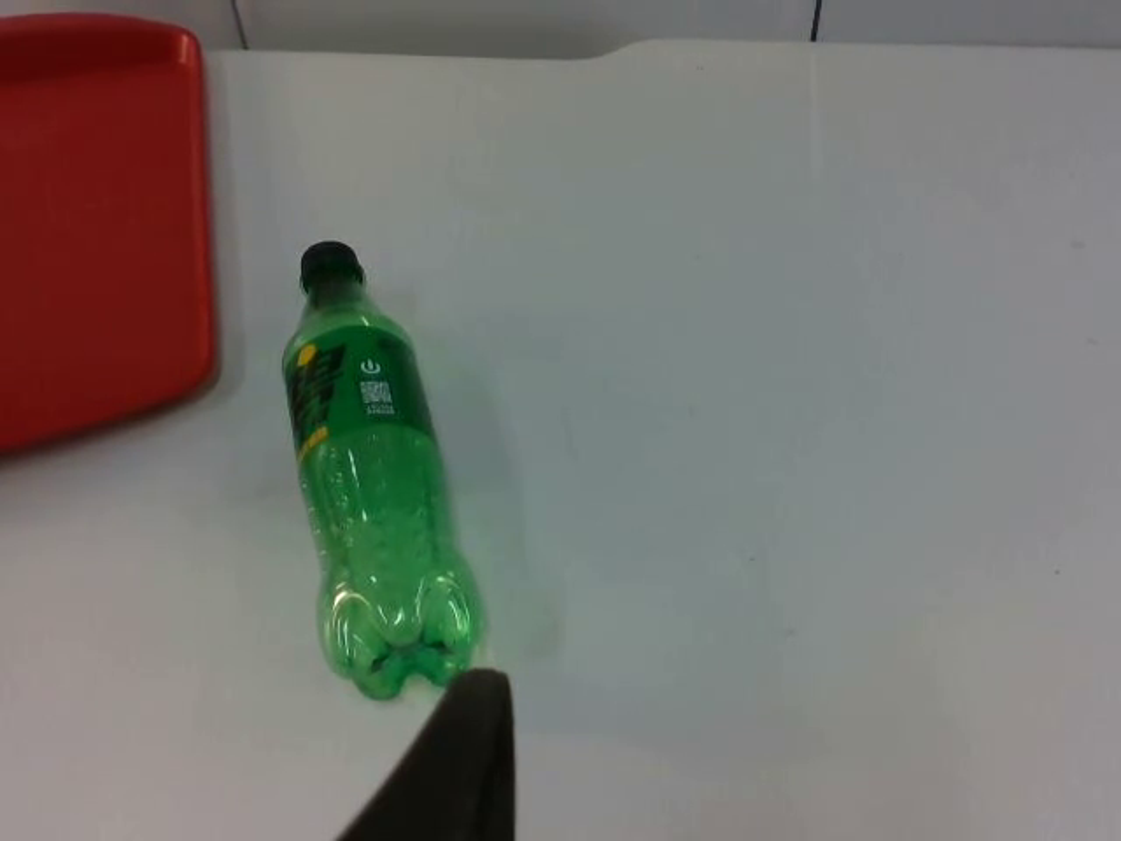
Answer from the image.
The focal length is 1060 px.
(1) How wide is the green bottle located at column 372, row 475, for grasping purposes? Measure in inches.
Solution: 2.3 inches
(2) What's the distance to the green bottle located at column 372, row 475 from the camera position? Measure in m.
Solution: 0.426 metres
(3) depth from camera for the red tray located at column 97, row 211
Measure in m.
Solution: 0.624 metres
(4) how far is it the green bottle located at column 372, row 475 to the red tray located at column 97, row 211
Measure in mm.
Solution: 313 millimetres
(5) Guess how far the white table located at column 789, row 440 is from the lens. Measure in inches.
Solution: 19.9 inches
